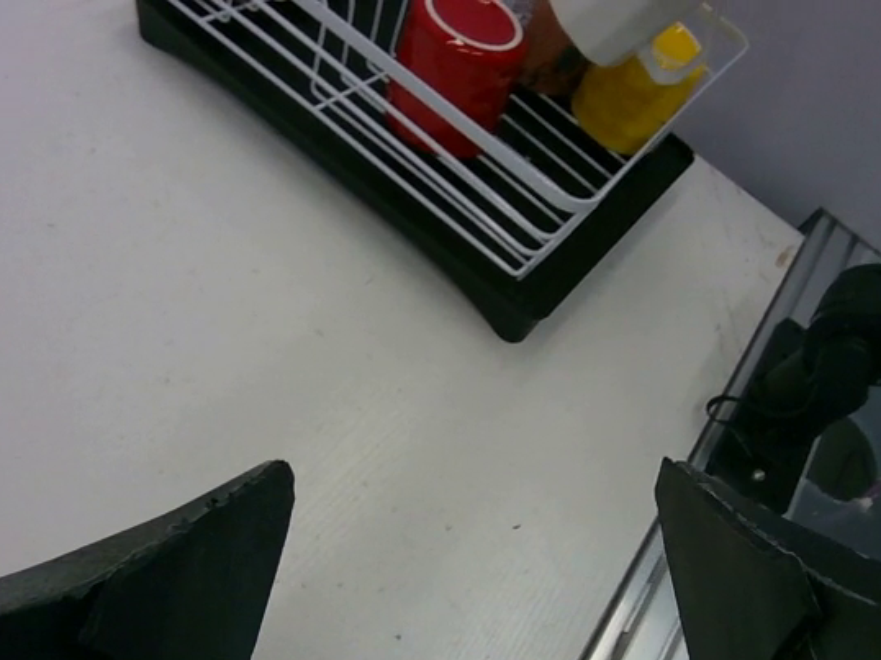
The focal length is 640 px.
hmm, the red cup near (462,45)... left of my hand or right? left
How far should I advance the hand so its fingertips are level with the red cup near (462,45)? about 36.4 cm
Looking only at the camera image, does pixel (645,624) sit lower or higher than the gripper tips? lower
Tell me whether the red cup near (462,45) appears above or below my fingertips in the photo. above
